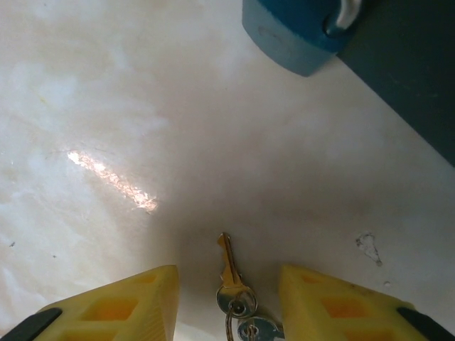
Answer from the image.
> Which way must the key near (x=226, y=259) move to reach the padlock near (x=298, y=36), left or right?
right
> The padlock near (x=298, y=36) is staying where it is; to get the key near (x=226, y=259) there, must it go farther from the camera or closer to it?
closer
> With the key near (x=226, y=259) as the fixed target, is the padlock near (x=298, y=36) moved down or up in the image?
down
